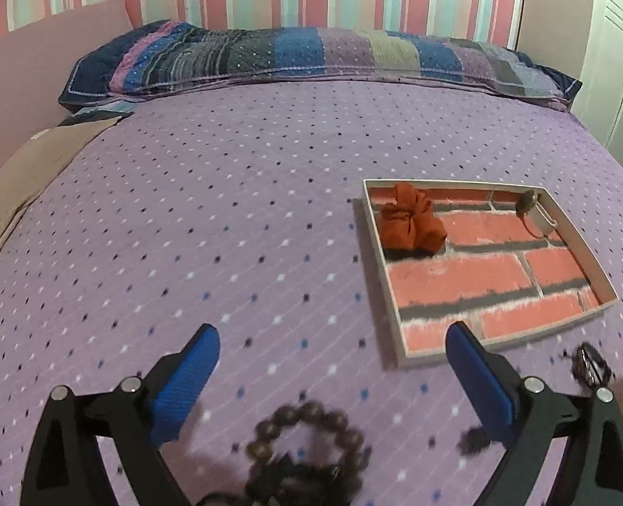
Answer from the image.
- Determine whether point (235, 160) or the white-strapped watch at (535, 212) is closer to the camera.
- The white-strapped watch at (535, 212) sits closer.
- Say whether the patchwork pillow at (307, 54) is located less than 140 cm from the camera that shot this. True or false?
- true
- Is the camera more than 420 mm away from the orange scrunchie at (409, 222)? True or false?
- false
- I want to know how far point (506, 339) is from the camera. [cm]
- I'd estimate 21.4 cm.
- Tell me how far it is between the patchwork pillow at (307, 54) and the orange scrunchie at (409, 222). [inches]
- About 31.0 in apart.
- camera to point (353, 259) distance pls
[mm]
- 327 mm from the camera.
